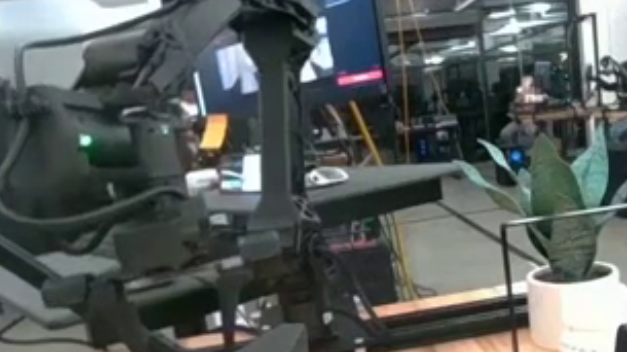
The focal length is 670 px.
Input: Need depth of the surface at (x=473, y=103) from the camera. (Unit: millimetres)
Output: It's 5074 millimetres away.
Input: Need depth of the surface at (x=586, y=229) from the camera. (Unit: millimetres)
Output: It's 632 millimetres away.
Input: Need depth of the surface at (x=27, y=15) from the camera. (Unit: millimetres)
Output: It's 4992 millimetres away.
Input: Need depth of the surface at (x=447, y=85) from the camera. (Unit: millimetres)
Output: It's 5083 millimetres away.
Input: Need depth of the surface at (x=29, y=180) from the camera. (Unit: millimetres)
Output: It's 506 millimetres away.
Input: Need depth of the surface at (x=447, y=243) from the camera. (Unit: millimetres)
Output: It's 3887 millimetres away.
